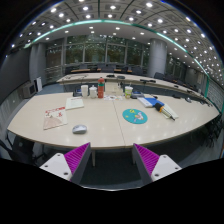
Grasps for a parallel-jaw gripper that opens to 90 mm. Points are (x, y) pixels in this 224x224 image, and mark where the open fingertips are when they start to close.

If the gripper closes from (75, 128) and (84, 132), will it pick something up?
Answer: No

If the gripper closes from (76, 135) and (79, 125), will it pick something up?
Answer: Yes

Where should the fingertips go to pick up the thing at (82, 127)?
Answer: [[84, 134], [87, 127]]

